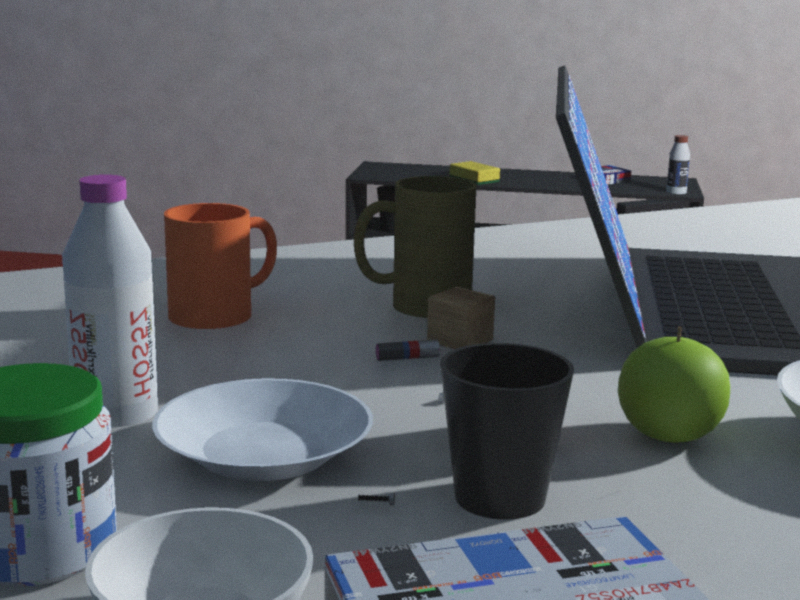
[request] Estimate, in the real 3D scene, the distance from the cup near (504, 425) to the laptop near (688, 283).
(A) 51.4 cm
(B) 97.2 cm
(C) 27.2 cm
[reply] A
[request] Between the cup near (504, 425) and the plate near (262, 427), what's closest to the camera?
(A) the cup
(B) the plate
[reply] A
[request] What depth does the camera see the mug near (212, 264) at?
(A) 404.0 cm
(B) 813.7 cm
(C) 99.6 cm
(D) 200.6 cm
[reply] C
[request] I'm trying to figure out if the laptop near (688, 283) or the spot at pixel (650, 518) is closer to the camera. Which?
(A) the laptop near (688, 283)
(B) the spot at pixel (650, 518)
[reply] B
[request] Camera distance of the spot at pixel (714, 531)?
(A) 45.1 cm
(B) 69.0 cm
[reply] B
